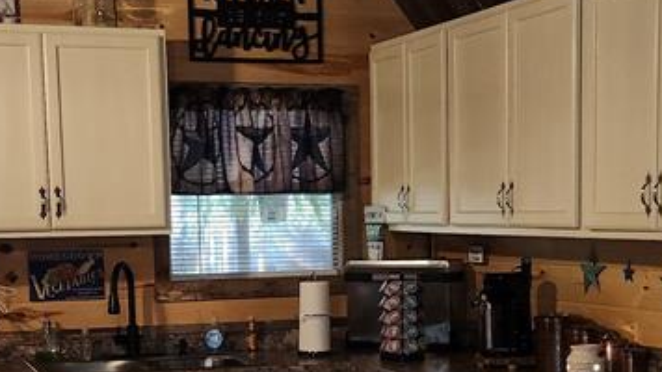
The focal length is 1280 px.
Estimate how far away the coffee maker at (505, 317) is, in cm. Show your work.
Edge pixels: (504, 270), (507, 356)
True size: about 30.6 cm
Apparent size = sqrt((507 - 504)^2 + (356 - 270)^2) = 86 px
Depth = focal length * true size / apparent size = 1280 * 30.6 / 86 = 455.4 cm
